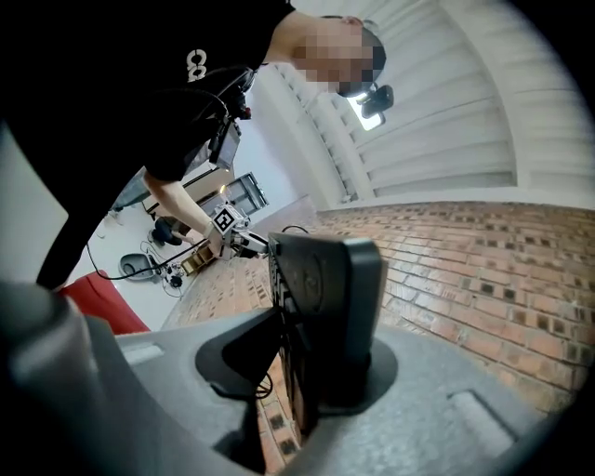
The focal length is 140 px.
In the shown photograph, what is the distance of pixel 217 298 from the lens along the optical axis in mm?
1105

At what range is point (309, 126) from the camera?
1763mm

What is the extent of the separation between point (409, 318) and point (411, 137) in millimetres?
1544

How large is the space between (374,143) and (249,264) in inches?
77.13

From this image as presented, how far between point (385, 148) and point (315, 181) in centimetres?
100.3

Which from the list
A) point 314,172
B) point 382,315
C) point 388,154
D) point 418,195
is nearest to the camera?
point 382,315

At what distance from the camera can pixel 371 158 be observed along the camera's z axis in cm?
146.0

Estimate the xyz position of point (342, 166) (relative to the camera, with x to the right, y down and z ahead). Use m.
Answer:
(0.645, -1.036, 1.882)

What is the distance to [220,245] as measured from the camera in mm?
402

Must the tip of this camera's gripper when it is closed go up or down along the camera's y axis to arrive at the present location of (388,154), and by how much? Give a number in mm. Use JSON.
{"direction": "up", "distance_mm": 966}

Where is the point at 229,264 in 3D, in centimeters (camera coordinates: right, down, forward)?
(-101.4, 39.3, 192.5)

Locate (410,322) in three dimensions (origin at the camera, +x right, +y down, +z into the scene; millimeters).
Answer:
(338, 255, 321)

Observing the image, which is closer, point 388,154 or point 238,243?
point 238,243

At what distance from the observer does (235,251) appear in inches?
16.08

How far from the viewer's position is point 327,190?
1965 mm

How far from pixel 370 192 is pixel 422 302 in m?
1.676

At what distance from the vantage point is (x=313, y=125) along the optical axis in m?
1.782

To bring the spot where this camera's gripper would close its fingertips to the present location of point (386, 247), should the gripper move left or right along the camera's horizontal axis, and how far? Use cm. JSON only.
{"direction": "right", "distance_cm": 47.0}

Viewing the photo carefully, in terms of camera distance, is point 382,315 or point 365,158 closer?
point 382,315

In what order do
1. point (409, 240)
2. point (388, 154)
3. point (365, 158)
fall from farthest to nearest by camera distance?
point (365, 158)
point (388, 154)
point (409, 240)

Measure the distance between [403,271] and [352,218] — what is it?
0.810 metres

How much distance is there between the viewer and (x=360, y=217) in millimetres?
1172

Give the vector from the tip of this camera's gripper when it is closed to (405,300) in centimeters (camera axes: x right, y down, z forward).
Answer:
(37.2, 16.2, 28.1)

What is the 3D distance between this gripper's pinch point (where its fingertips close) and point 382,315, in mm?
455

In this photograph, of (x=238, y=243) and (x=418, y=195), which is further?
(x=418, y=195)

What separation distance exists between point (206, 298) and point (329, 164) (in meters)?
2.328

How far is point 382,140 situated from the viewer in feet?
3.978
